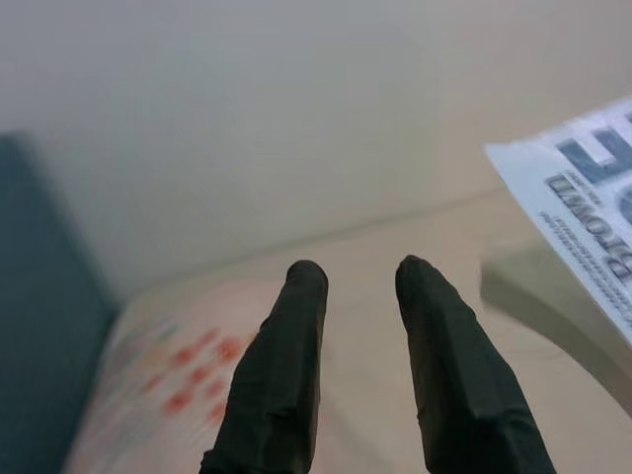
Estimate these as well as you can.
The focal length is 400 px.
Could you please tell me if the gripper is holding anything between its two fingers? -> No, nothing is held there.
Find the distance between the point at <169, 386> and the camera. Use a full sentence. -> The range from the camera to the point at <169, 386> is 52.7 centimeters.
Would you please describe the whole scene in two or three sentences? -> Two dark gripper fingers reach up from the bottom of the view over a pale surface, with a plain light wall behind. On the right is a white printed sheet or package with dark lettering, next to a pale object. On the left are a blurry pale area with reddish-orange spots and a dark blue-grey shape at the edge.
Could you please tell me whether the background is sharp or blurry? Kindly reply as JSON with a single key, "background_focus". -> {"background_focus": "blurry"}
